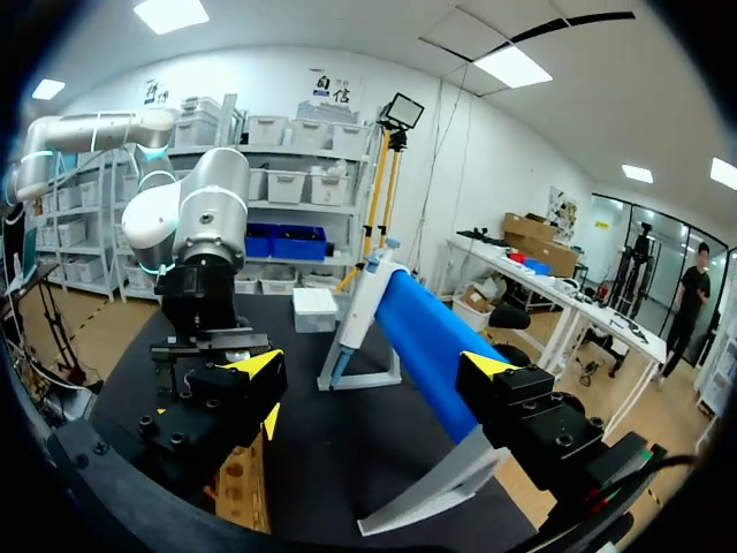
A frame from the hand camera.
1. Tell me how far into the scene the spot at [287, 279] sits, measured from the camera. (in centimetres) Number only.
206.5
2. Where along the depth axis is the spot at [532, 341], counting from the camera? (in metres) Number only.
1.735
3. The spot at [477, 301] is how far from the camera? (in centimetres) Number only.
215.9
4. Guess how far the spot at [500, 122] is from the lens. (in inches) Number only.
98.0
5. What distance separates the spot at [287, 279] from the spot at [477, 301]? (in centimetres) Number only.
177.0
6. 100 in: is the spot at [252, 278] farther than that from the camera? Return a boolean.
false
